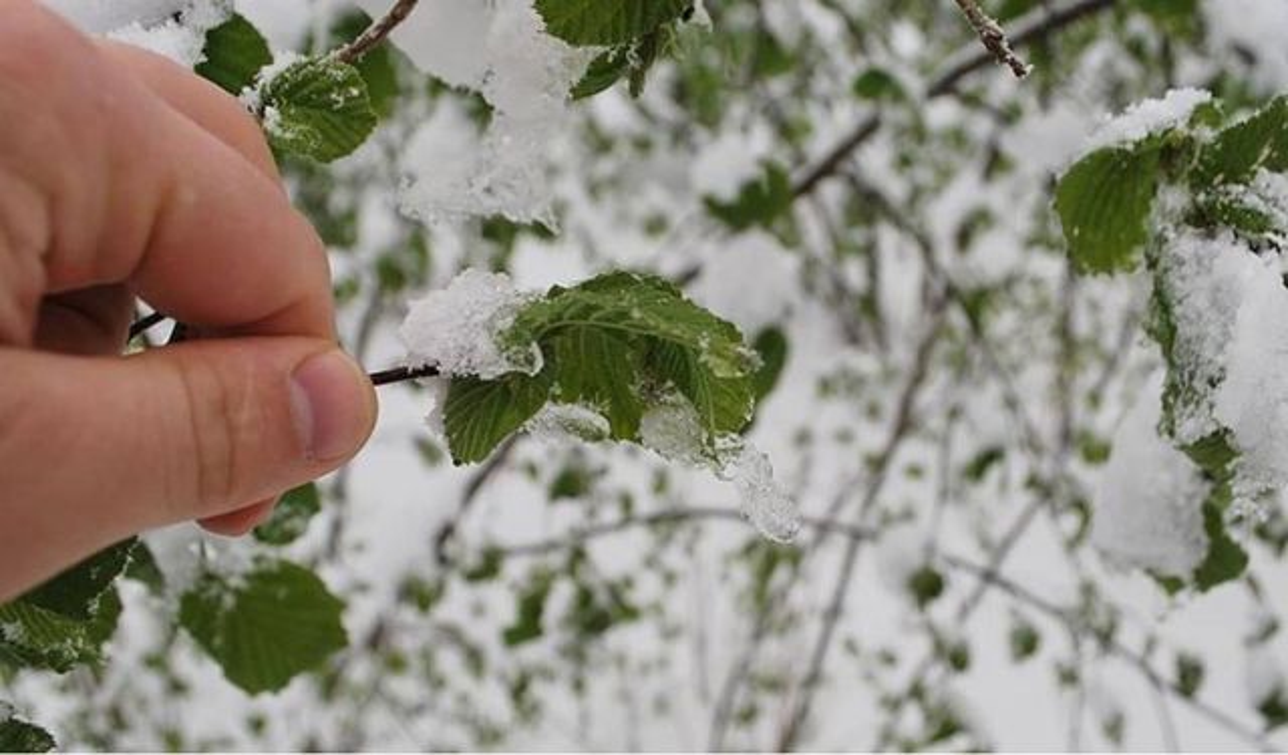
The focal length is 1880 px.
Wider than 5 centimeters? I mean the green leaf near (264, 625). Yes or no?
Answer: No.
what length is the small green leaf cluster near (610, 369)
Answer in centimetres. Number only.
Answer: 4.2
